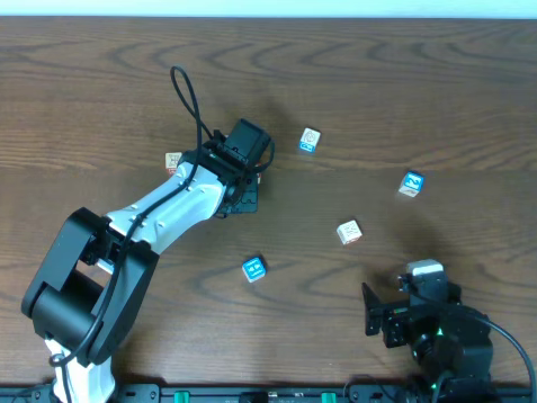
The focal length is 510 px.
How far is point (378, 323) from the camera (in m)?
0.747
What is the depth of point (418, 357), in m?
0.689
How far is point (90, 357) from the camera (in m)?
0.481
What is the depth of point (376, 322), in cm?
74.4
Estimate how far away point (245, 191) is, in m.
0.830
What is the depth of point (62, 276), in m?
0.480
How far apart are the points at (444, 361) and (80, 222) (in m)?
0.459
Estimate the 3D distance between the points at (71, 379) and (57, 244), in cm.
19.4
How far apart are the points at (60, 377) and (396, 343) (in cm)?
46.2
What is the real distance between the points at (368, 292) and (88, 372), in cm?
41.8
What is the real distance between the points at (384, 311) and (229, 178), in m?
0.300
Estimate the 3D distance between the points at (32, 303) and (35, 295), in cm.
0.9
